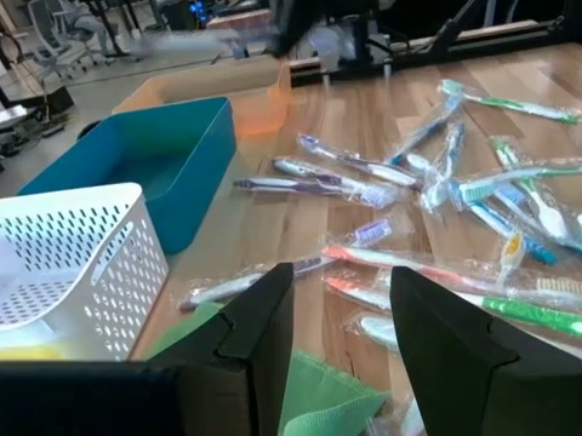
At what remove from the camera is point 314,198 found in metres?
0.416

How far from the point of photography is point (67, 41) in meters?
4.789

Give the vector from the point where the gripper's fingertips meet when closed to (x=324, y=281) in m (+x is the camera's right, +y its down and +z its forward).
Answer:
(0.012, 0.031, 0.205)

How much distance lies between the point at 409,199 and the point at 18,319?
0.370m

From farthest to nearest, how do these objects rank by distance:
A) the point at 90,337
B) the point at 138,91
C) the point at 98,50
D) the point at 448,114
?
1. the point at 98,50
2. the point at 138,91
3. the point at 448,114
4. the point at 90,337

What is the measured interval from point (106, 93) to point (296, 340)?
447.4 centimetres

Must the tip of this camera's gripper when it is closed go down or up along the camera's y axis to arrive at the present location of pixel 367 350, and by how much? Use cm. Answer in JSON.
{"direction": "down", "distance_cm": 6.7}

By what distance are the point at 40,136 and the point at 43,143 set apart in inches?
4.75

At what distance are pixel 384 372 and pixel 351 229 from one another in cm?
14.8

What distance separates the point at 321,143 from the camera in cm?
51.6

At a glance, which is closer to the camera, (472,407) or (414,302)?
(472,407)

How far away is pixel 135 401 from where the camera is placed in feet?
0.117

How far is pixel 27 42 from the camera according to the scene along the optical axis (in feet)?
14.863

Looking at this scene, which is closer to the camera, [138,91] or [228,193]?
[228,193]

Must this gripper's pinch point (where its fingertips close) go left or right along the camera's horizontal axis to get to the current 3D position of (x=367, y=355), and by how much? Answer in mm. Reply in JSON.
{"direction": "right", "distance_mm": 35}

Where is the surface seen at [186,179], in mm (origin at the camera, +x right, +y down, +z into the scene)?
(-101, -37, 387)

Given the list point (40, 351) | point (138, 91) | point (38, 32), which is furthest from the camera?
point (38, 32)

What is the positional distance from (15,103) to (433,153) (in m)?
4.246

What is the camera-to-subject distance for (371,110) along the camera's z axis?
57.1 cm

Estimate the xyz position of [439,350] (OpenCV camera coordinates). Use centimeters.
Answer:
(2.9, 2.6, 7.4)

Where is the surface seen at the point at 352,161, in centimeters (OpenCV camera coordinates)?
(7.2, -6.6, 45.7)

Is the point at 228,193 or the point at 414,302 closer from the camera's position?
the point at 414,302

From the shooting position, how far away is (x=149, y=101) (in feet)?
2.282

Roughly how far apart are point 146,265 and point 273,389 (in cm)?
26.8

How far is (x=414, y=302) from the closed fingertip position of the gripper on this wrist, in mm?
26

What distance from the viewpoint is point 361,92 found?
0.639 metres

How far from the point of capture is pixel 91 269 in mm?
251
